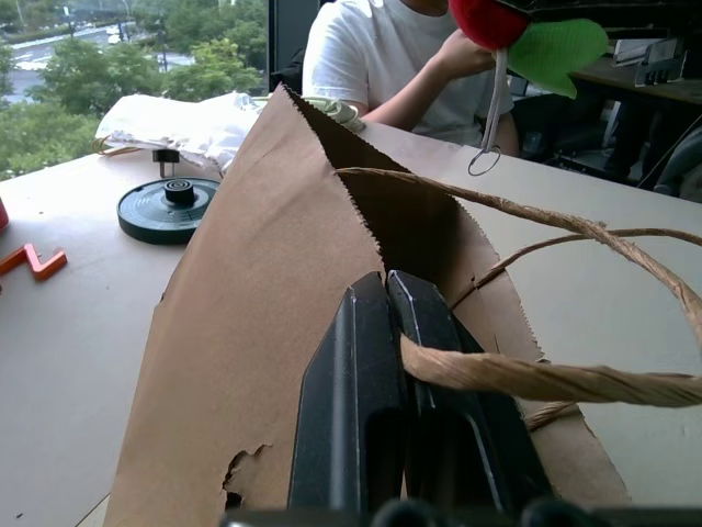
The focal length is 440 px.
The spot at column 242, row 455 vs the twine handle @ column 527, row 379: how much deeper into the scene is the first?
roughly 1.8 in
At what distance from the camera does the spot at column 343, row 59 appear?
roughly 34.8 in
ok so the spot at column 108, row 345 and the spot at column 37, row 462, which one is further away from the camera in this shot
the spot at column 108, row 345
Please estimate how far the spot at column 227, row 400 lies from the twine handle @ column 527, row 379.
roughly 3.3 in
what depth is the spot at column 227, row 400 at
roughly 4.6 in
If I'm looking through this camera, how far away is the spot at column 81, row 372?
roughly 10.7 in
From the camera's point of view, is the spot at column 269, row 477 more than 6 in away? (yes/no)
no
